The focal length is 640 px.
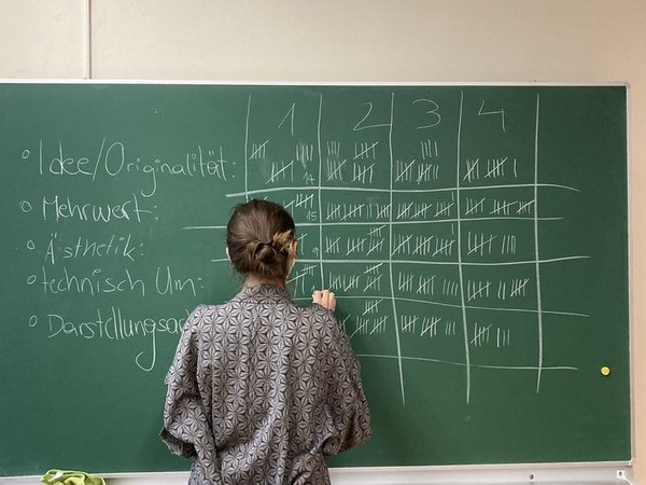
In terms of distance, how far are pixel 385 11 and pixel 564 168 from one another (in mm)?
947

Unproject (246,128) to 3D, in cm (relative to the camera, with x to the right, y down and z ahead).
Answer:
(-30, -44, 247)

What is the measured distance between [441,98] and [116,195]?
4.29 ft

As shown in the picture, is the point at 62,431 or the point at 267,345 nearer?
the point at 267,345

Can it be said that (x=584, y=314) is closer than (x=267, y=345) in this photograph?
No

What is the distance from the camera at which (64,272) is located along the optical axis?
2442mm

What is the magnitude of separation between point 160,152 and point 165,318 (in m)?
0.63

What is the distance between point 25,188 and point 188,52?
81 cm

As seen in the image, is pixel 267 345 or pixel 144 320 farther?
pixel 144 320

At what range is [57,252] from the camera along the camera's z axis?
2.44m

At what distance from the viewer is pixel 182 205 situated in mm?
2455

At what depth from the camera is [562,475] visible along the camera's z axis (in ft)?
8.31

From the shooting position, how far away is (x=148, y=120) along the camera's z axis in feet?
8.04

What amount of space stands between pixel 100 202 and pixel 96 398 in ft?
2.43

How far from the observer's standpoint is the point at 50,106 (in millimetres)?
2434

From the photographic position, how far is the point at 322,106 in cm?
248

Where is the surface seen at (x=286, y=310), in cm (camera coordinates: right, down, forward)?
(-11, 21, 197)

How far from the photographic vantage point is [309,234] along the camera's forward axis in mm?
2483

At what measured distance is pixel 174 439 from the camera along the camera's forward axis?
216 centimetres

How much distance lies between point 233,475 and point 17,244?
3.97ft

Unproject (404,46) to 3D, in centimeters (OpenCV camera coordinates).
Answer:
(33, -78, 257)
